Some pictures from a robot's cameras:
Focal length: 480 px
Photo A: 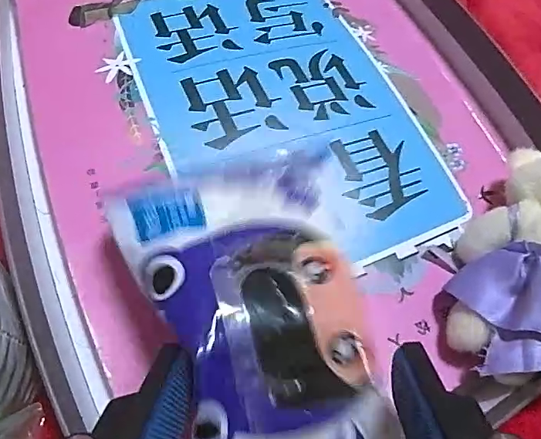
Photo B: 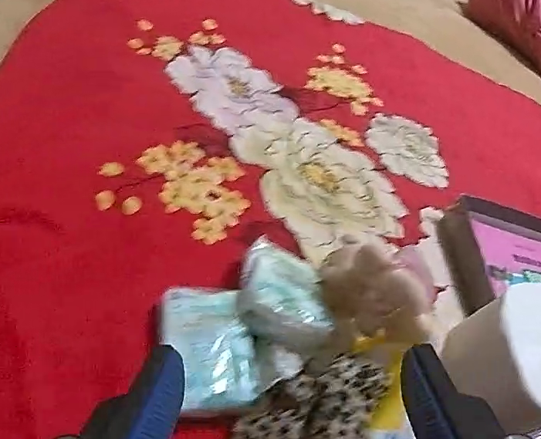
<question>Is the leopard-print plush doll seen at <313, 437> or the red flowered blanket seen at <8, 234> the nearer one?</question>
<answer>The leopard-print plush doll.</answer>
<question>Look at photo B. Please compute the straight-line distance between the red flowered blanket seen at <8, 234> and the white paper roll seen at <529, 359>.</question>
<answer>0.328 meters.</answer>
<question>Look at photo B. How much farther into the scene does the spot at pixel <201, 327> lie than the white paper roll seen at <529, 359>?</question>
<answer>0.051 meters.</answer>
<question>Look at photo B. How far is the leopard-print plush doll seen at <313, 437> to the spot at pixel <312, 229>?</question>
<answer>0.201 meters.</answer>
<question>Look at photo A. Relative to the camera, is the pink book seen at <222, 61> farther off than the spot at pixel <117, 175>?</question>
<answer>Yes.</answer>
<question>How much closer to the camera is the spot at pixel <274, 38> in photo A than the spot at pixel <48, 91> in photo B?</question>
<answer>0.162 meters.</answer>
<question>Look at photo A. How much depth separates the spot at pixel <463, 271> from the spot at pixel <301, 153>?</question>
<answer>0.026 meters.</answer>
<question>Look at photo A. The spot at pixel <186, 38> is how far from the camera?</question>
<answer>0.212 meters.</answer>
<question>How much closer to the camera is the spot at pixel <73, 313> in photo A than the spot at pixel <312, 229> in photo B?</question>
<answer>0.244 meters.</answer>
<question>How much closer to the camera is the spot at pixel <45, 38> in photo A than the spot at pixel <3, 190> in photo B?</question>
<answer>0.105 meters.</answer>
